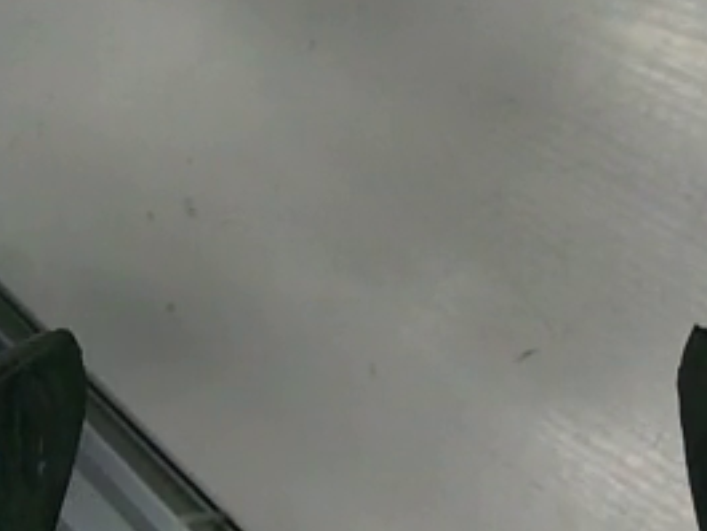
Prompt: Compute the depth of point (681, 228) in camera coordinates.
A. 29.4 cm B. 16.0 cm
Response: A

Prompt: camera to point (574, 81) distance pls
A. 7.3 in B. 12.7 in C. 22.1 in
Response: B

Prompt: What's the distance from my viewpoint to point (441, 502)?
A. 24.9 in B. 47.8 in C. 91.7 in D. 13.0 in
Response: D

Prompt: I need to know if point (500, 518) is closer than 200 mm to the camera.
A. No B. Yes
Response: A

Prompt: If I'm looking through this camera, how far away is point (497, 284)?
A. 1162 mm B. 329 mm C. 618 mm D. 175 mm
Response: B

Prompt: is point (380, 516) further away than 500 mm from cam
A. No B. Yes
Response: A

